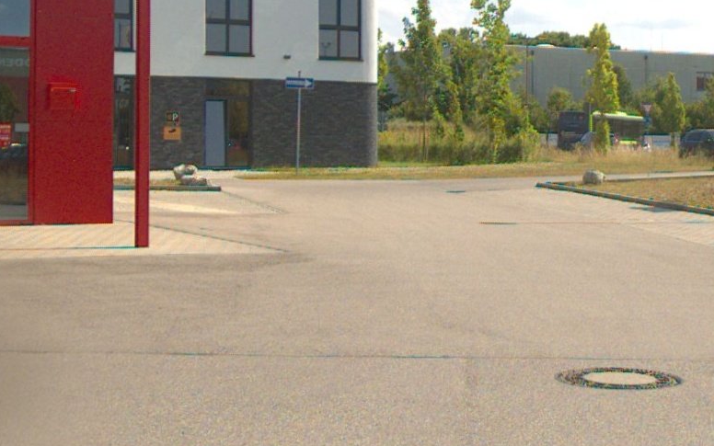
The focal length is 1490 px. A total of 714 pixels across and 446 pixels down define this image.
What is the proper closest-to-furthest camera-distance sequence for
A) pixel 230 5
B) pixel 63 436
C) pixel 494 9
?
pixel 63 436 < pixel 230 5 < pixel 494 9

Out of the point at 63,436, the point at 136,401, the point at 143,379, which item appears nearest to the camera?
the point at 63,436

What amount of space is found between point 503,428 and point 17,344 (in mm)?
3901

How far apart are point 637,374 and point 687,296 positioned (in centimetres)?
425

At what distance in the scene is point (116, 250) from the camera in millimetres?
16569

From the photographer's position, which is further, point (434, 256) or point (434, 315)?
point (434, 256)

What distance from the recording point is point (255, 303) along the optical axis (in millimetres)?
12113

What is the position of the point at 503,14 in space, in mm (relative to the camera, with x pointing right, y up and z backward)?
(5465, 7400, -54914)

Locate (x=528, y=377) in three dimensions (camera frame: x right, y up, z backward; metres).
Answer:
(1.04, -0.89, -8.97)

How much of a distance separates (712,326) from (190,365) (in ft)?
13.2

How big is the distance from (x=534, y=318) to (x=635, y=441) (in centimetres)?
421

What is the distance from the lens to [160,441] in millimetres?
7176

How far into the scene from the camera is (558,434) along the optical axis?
736 cm

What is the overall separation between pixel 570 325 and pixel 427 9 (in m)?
51.3

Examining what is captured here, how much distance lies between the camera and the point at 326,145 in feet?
168

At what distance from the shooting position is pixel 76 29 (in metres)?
20.5

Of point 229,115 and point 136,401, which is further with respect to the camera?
point 229,115

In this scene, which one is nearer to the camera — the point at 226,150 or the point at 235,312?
the point at 235,312

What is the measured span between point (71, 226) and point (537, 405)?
518 inches

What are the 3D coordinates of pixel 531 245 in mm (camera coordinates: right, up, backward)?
(2170, -270, -18445)

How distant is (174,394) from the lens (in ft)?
27.5

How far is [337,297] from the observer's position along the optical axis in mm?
12550

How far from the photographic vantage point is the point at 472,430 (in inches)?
292
